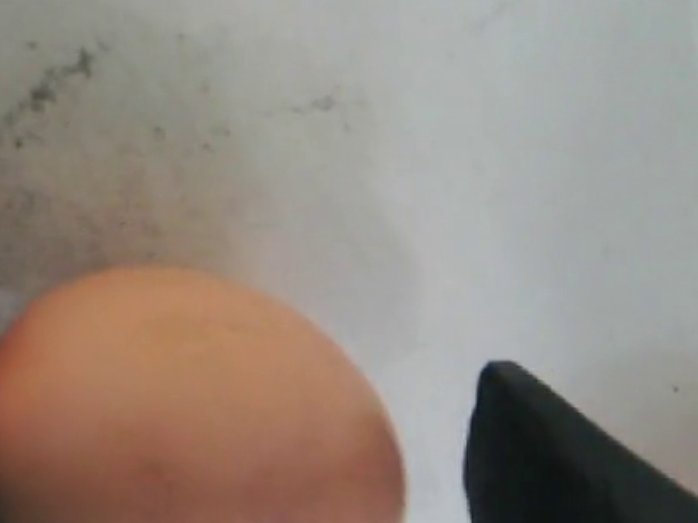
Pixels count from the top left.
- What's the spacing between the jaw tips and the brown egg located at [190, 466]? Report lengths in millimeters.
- Something like 33 millimeters.
